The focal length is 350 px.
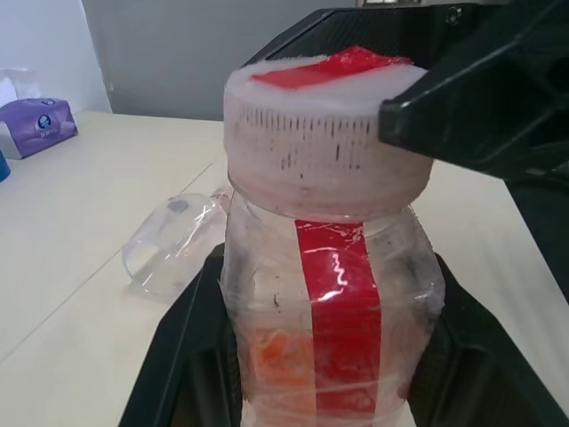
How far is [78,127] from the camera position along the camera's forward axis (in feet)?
2.200

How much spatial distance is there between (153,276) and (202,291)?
0.265 m

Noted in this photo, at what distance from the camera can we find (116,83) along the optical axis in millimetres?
789

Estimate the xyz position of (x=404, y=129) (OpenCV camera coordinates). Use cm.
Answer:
(1.8, -1.3, 5.4)

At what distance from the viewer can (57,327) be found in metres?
0.268

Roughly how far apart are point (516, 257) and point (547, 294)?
4.4 centimetres

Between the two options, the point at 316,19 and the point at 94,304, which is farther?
the point at 94,304

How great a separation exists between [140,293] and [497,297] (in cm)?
29.2

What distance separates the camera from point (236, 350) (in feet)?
0.211

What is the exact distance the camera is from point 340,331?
0.057 metres

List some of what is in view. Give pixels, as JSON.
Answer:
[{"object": "wine glass", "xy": [169, 253]}]

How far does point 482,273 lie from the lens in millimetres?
303

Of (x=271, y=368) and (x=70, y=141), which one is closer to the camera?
(x=271, y=368)

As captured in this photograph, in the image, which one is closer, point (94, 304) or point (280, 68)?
point (280, 68)

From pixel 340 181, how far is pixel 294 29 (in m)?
0.050

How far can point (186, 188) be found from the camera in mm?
444

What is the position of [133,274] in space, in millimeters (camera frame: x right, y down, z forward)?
(-137, 53, 314)

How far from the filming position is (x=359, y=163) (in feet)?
0.179
